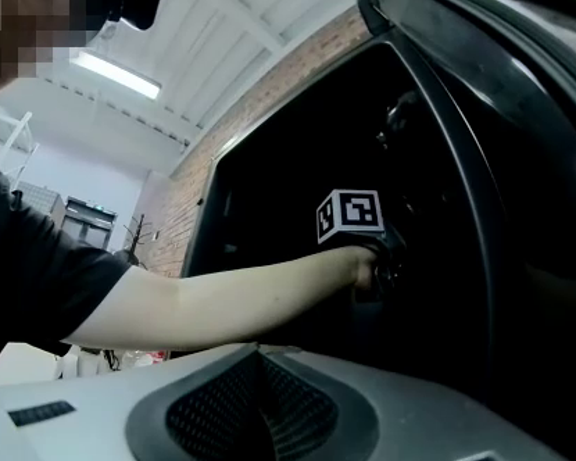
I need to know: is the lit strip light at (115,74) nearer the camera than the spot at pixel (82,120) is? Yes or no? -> yes
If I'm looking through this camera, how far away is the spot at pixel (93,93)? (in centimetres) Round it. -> 168 centimetres
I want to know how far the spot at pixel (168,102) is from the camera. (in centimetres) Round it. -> 208 centimetres
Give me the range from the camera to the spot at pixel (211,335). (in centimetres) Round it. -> 19 centimetres
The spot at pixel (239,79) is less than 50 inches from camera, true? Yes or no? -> no
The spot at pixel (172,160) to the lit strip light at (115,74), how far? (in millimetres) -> 1530 millimetres
